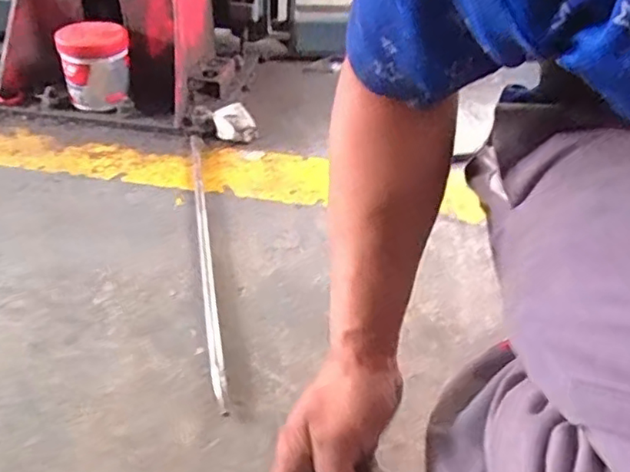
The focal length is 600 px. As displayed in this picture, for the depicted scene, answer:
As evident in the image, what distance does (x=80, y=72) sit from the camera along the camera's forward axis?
936 millimetres

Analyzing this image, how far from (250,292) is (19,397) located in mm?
259

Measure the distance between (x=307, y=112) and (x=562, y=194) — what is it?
0.80 meters

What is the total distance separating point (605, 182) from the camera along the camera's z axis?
0.28 m

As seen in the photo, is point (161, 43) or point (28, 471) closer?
point (28, 471)

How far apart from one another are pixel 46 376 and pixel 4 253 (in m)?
0.21

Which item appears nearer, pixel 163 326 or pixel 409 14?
pixel 409 14

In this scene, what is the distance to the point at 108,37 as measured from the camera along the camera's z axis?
94.9 cm

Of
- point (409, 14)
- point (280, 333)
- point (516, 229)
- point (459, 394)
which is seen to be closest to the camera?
point (409, 14)

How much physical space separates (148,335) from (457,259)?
0.39 metres

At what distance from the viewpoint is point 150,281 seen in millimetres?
710

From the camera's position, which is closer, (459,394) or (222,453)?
(459,394)

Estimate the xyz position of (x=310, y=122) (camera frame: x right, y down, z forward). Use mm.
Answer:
(-9, -197, 1035)

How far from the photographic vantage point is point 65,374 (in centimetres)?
59.8

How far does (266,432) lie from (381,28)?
0.40 meters

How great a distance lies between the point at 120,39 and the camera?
3.105 feet

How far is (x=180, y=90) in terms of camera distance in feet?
3.26

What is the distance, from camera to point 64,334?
0.64 meters

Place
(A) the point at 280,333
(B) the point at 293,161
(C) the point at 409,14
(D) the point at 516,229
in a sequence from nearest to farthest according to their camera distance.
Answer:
(C) the point at 409,14 < (D) the point at 516,229 < (A) the point at 280,333 < (B) the point at 293,161

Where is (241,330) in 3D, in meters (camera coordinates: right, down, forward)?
(-0.080, 0.103, 0.656)

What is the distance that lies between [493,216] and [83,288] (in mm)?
487

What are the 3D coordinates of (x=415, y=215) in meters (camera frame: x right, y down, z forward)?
(0.073, -0.015, 0.439)

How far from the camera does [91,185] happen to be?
0.86 metres
